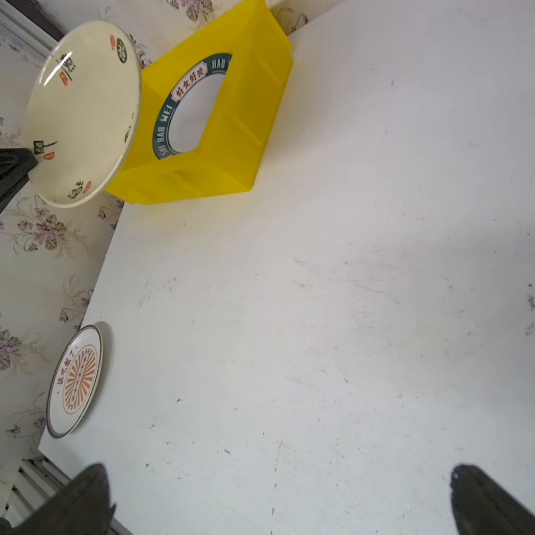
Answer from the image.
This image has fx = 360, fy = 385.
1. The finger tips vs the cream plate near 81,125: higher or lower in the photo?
lower
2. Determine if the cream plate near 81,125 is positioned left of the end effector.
yes
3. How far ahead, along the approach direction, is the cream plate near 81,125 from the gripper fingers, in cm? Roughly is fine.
29
